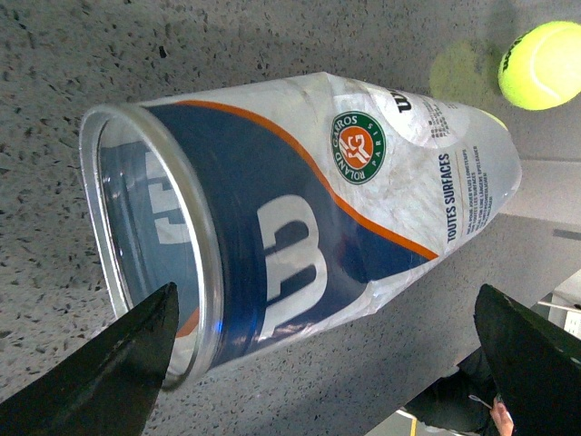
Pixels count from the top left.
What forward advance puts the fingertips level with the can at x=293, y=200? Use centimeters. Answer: Approx. 1.5 cm.
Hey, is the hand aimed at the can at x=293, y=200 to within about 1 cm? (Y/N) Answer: N.
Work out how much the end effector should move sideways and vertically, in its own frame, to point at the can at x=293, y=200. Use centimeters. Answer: 0.8 cm left / 2.3 cm up.
